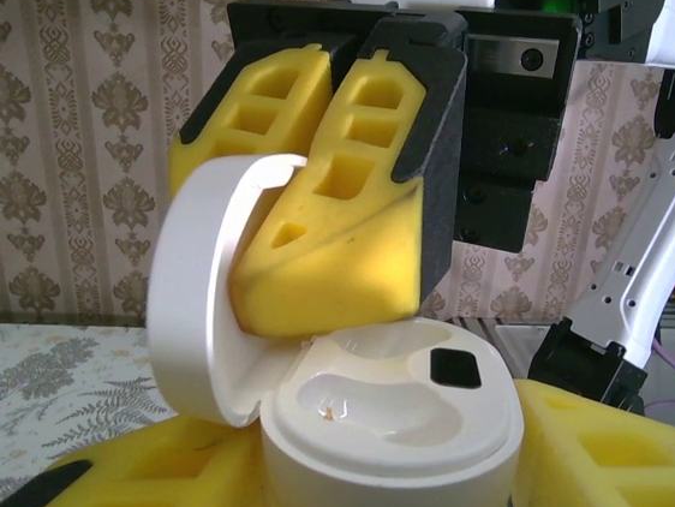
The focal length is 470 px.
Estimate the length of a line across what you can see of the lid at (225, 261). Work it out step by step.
True span ~ 4.0 cm
Edges: (222, 423), (227, 157)
Span in pixels = sqrt((227 - 222)**2 + (423 - 157)**2) = 266 px
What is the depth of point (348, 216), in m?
0.08
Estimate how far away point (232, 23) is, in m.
0.13
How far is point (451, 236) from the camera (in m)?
0.12
